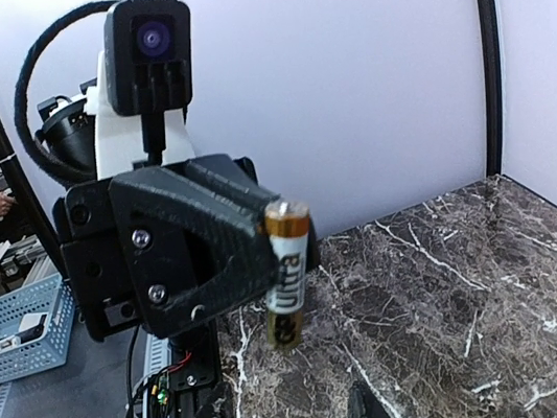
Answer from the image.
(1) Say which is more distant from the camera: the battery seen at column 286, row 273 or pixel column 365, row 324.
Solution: Pixel column 365, row 324
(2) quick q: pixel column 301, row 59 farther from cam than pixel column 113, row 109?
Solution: Yes
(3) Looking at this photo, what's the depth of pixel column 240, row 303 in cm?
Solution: Roughly 9.7 centimetres
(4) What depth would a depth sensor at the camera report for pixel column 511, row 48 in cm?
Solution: Roughly 60.9 centimetres
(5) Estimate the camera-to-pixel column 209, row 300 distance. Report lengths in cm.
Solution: Roughly 10.5 centimetres
